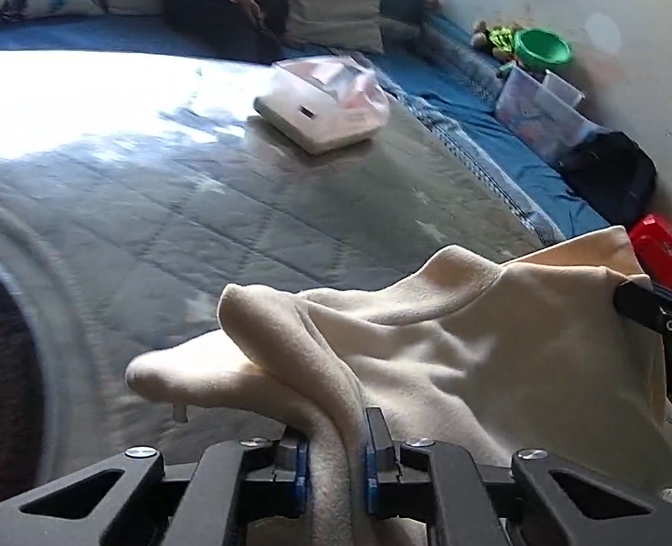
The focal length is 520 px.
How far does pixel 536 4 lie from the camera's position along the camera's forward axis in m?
2.060

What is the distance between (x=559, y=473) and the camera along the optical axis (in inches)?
3.43

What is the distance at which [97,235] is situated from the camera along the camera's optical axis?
27.7cm

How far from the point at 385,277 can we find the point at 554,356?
0.154m

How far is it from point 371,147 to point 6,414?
41.7 centimetres

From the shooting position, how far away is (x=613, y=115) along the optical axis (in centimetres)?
190.2

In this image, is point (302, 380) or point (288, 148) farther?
point (288, 148)

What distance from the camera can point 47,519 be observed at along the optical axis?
2.48 inches

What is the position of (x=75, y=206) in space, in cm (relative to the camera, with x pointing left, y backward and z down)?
(15.7, -28.5, -4.1)

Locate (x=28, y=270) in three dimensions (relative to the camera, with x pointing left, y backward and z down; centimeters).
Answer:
(16.1, -23.9, -0.3)

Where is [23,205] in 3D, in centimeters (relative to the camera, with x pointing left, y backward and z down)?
(18.5, -26.6, -4.1)

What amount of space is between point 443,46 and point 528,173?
89.6 cm

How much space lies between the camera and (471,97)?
209.6 centimetres

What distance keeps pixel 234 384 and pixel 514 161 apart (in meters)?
1.774

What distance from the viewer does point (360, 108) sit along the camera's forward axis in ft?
1.555

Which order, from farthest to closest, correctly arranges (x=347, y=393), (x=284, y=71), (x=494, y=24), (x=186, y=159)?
(x=494, y=24) → (x=284, y=71) → (x=186, y=159) → (x=347, y=393)

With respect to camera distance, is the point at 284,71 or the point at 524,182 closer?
the point at 284,71

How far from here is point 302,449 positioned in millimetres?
120

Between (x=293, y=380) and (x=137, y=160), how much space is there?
263 millimetres

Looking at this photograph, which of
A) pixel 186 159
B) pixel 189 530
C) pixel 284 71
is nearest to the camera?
pixel 189 530

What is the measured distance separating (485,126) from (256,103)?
63.66 inches

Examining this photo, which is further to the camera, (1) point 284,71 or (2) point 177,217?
(1) point 284,71

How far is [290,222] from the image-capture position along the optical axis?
1.188 ft
